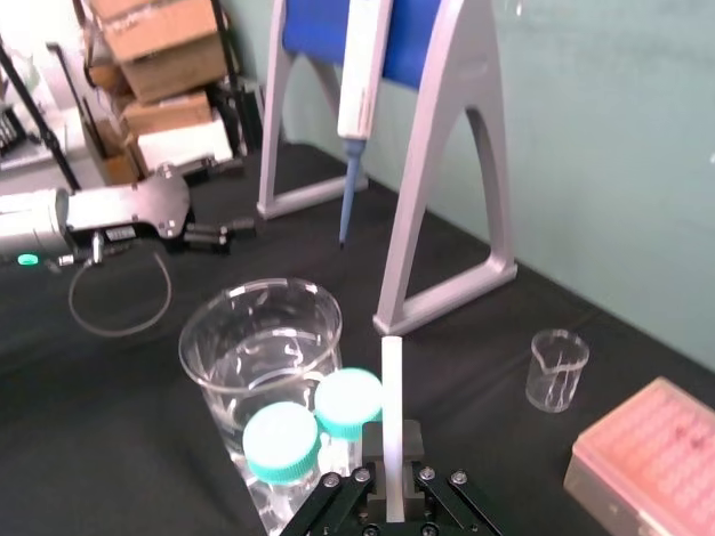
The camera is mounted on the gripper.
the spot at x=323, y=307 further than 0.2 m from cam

yep

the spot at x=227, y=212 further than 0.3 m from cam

yep

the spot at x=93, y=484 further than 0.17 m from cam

yep

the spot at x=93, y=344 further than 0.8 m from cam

nope

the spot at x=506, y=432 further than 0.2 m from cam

yep

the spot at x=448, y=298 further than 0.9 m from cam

nope

